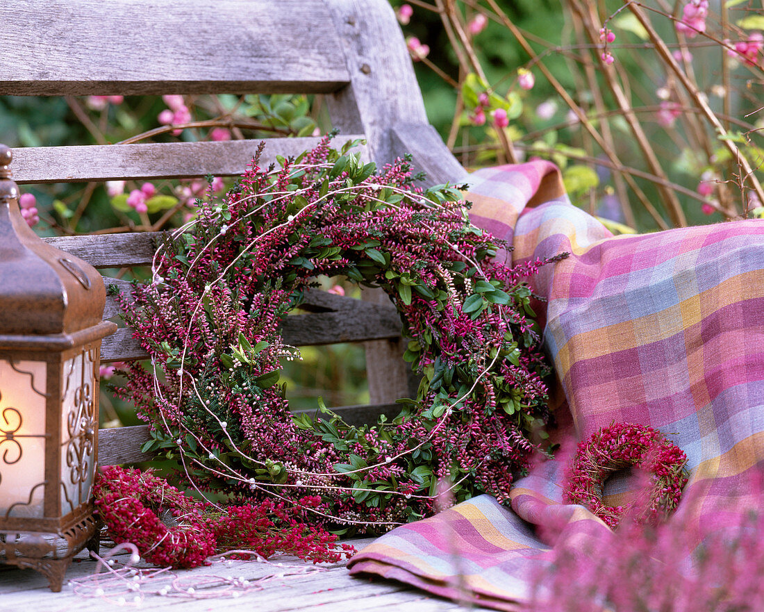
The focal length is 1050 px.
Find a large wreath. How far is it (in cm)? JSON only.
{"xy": [246, 343], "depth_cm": 92.7}
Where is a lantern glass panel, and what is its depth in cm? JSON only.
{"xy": [78, 429], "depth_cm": 83.2}
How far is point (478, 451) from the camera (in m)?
0.960
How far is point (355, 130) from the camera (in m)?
1.160
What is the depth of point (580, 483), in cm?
89.5
